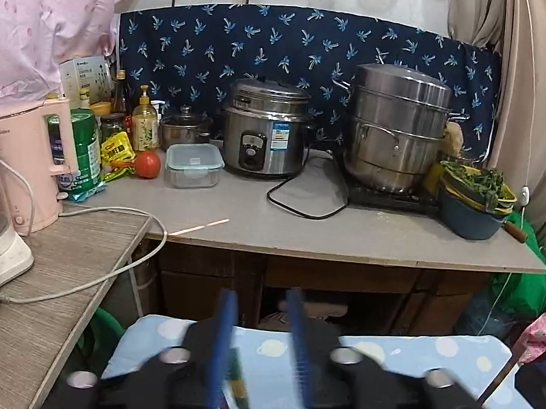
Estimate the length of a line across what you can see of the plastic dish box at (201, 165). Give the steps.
Real span ≈ 15.0 cm
Edges: (165, 166), (223, 165)
Apparent span = √((223 − 165)² + (166 − 165)²) = 58 px
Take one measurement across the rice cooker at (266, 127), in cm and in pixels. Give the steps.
Real span ≈ 23.6 cm
Edges: (225, 121), (306, 134)
Apparent span = √((306 − 225)² + (134 − 121)²) = 82 px
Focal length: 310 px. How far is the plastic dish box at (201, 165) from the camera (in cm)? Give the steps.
Depth = focal length × real span ÷ apparent span = 310 × 15.0 ÷ 58 = 80.2 cm
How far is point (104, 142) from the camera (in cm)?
84.3
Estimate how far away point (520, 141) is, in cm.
82.8
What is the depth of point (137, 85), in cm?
105.4
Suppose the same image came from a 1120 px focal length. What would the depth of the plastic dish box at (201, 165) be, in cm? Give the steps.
Depth = focal length × real span ÷ apparent span = 1120 × 15.0 ÷ 58 = 289.7 cm
